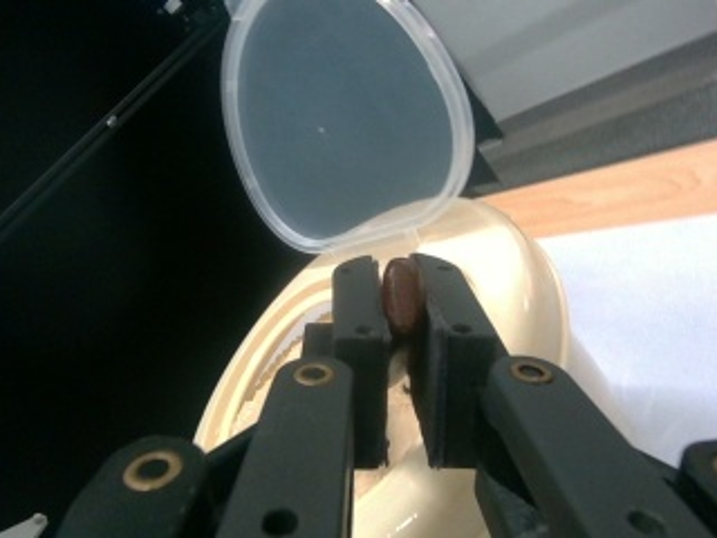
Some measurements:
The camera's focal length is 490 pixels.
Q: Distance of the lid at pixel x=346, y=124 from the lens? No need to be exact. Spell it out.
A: twenty-three centimetres
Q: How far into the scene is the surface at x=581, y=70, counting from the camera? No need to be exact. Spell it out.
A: one hundred seventy-four centimetres
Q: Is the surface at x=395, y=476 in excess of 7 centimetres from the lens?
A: yes
